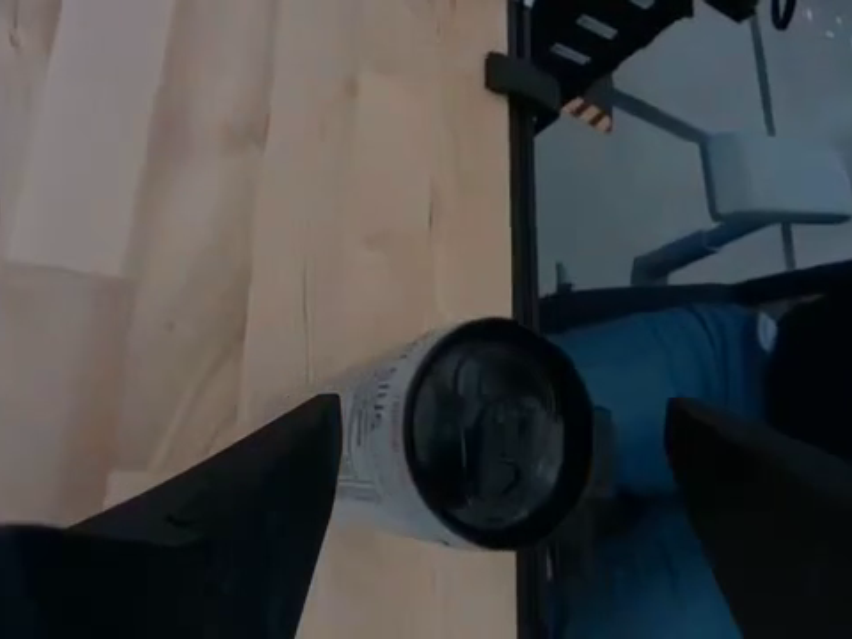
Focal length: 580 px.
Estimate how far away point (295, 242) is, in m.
0.287
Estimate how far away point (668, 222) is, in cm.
175.2
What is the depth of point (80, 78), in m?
0.251
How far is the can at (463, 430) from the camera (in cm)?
13.6
